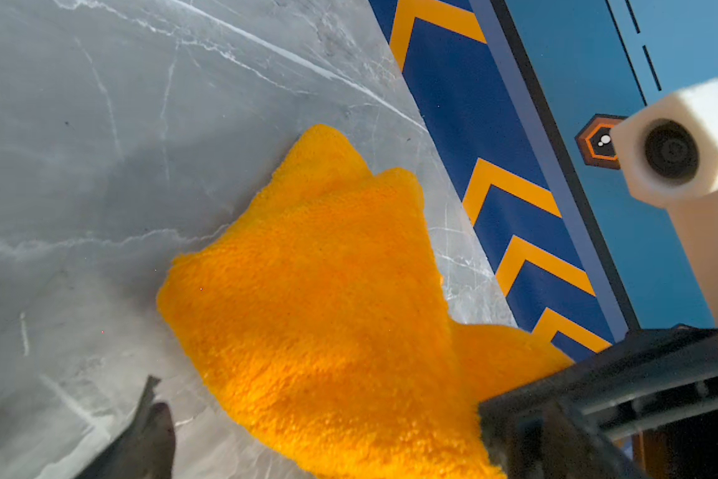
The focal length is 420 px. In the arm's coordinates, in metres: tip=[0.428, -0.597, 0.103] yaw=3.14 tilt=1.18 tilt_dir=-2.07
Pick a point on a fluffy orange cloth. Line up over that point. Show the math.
Fluffy orange cloth: at (326, 347)
Where the gripper would land: (231, 423)
Gap right in the picture: about 0.018 m
Gap up in the picture: about 0.020 m
Picture right, in the arm's axes = (cos(yaw), sin(yaw)) = (cos(3.14), sin(3.14)) = (-1.000, 0.002)
Picture up, in the arm's axes = (-sin(yaw), cos(yaw)) = (-0.002, -1.000)
Move = gap right * picture right + gap up * picture up = 0.018 * (-1.000, 0.002) + 0.020 * (-0.002, -1.000) = (-0.018, -0.020) m
Target = tip + move = (0.428, -0.597) + (-0.018, -0.020) = (0.410, -0.617) m
Length of the move = sqrt((-0.018)^2 + (-0.020)^2) = 0.027 m
Lined up before the move (within 0.02 m)? 0.027 >= 0.02, so no
